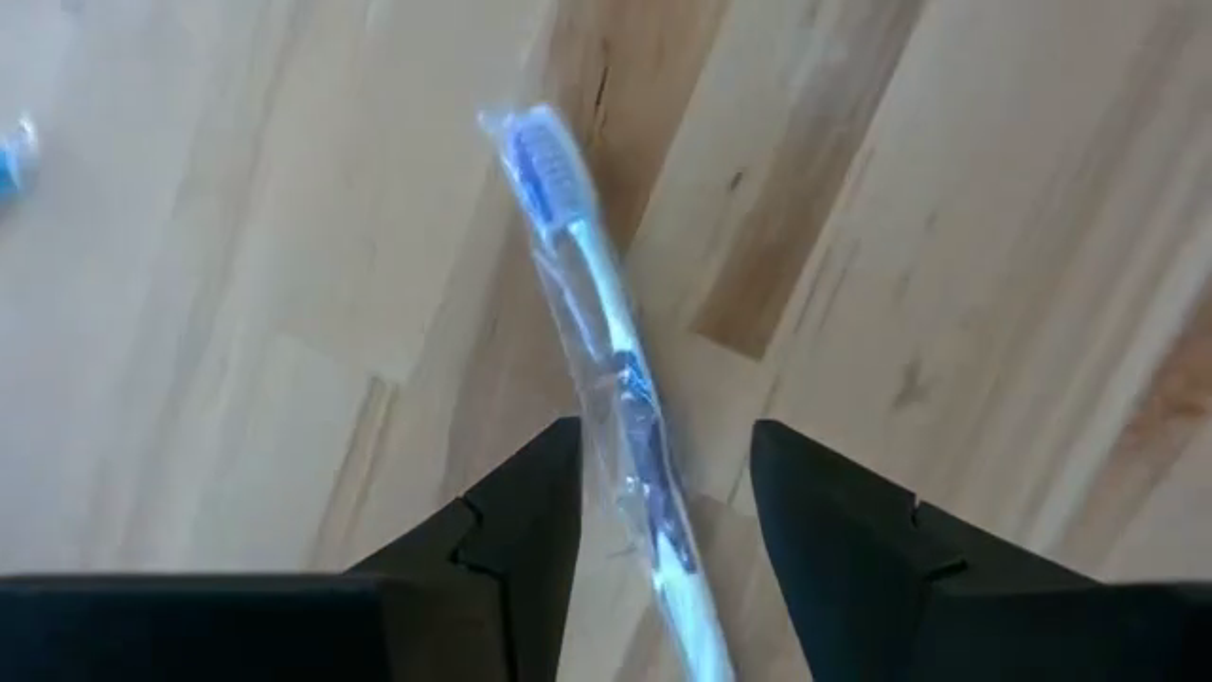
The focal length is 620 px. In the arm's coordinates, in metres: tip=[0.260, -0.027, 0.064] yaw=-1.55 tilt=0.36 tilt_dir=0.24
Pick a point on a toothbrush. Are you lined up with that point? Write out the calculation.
Toothbrush: pixel (540, 154)
Where the gripper would land: (665, 418)
Offset right in the picture ≈ -0.033 m
Offset up in the picture ≈ 0.069 m
Picture right, in the arm's axes = (cos(yaw), sin(yaw)) = (cos(-1.55), sin(-1.55)) = (0.021, -1.000)
Picture up, in the arm's axes = (-sin(yaw), cos(yaw)) = (1.000, 0.021)
Move = offset right * picture right + offset up * picture up = -0.033 * (0.021, -1.000) + 0.069 * (1.000, 0.021) = (0.068, 0.034) m
Goal = tip + move = (0.260, -0.027) + (0.068, 0.034) = (0.328, 0.007) m
Distance to move = sqrt(0.068^2 + 0.034^2) = 0.076 m
Lined up (within 0.02 m)? 0.076 >= 0.02, so no
